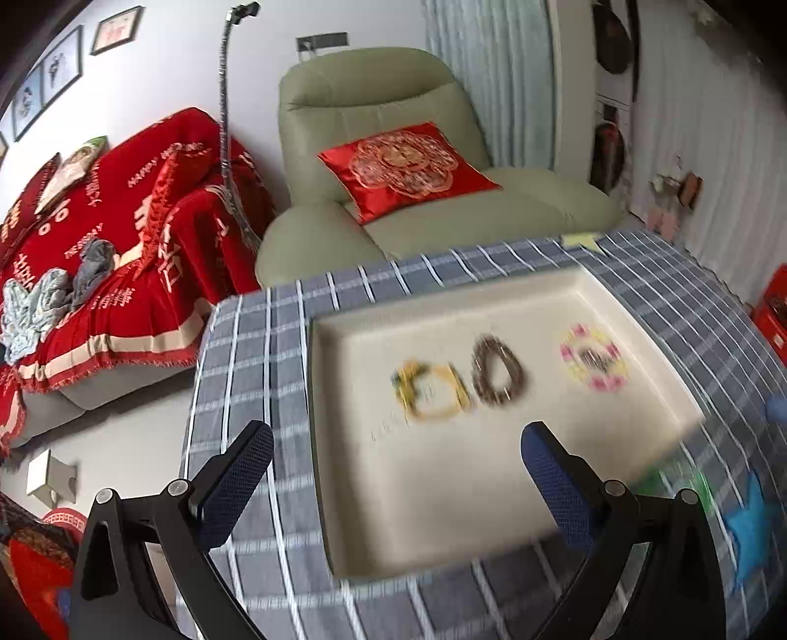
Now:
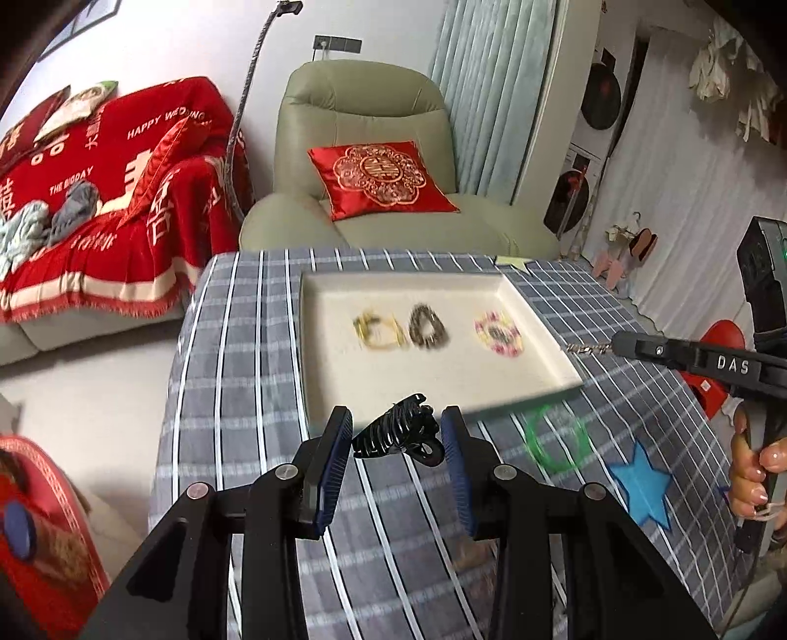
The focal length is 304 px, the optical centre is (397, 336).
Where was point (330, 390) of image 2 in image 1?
[369, 501]
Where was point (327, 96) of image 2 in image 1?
[326, 94]
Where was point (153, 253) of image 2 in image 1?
[171, 301]
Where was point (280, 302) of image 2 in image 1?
[294, 359]
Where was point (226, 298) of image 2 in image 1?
[228, 363]
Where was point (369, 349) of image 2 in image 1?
[419, 422]
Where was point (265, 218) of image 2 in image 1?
[282, 240]
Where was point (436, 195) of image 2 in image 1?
[471, 174]
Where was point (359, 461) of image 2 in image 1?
[414, 592]
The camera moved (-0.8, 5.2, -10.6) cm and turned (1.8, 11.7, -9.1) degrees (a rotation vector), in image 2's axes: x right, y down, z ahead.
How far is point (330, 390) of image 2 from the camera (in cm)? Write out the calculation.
In image 1: (369, 501)
Lens distortion: too large to triangulate
Depth by eye: about 26.8 cm
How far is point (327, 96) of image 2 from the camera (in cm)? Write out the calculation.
In image 1: (326, 94)
Lens distortion: too large to triangulate
Depth by eye: about 88.9 cm
